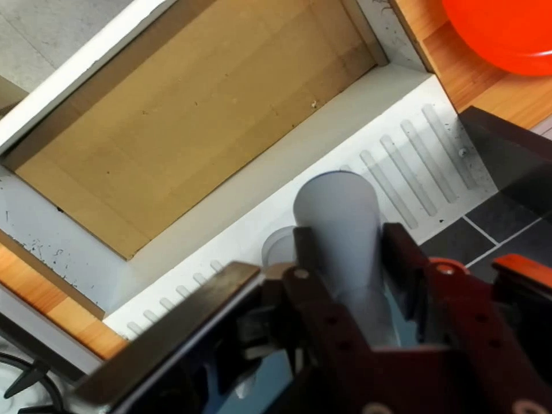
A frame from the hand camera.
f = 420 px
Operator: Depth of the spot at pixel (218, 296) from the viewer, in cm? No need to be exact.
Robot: 11 centimeters.
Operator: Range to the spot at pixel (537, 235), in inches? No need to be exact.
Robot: 11 inches.
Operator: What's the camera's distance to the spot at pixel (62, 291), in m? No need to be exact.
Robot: 0.33 meters.
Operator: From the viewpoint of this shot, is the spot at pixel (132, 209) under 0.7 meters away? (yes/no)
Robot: Yes.
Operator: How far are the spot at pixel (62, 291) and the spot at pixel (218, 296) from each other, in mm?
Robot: 271 millimeters.
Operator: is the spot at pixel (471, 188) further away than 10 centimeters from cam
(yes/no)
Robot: Yes.
